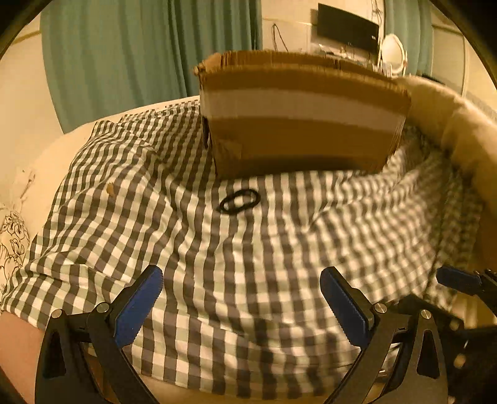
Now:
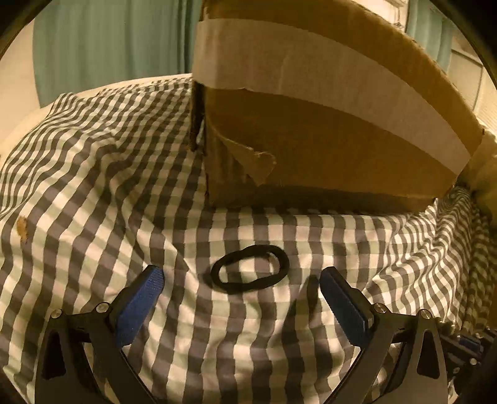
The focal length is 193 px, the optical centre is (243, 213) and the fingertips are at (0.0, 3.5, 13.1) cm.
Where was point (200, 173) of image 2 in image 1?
[212, 163]
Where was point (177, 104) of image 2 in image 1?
[189, 123]
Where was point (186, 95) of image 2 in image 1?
[195, 116]
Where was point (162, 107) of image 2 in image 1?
[179, 126]
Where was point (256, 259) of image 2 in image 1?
[243, 196]
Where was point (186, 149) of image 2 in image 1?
[201, 151]
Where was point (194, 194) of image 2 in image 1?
[209, 173]
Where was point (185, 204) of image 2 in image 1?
[204, 179]
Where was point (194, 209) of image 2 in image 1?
[209, 181]
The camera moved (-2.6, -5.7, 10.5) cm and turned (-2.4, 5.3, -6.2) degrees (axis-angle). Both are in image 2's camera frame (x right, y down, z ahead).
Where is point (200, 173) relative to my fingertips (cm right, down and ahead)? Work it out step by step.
Match in image 1: (212, 163)
Lens distortion: small
With the camera's turn undone = (212, 163) rotated by (2.4, -5.3, 6.2) degrees = (199, 149)
Parallax in y = 149 - 173 = -24 px
Pixels from centre = 149 - 213 = -64 px
Depth = (focal length * move down - pixels from centre * move ahead) / parallax = (193 * (-5.7) - (-64) * 10.5) / (-24) = (-1100.1 - (-672)) / (-24) = -428.1 / (-24) = 17.8 cm
Right of the camera ~ -4.1 cm
Down from the camera ~ -3.8 cm
From the fingertips = (right, down, depth) - fingertips = (-4.1, -3.8, 17.8) - (0.0, 3.5, 13.1) = (-4.1, -7.3, 4.7) cm
Is that point where the fingertips would close? no
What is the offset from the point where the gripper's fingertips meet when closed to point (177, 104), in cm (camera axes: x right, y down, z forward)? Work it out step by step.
Match in image 1: (189, 123)
Lens distortion: too large to triangulate
Estimated depth ~ 24.0 cm
Right of the camera ~ -9.8 cm
Down from the camera ~ -16.2 cm
From the fingertips = (right, down, depth) - fingertips = (-9.8, -16.2, 24.0) - (0.0, 3.5, 13.1) = (-9.8, -19.7, 10.9) cm
Is that point where the fingertips would close? no
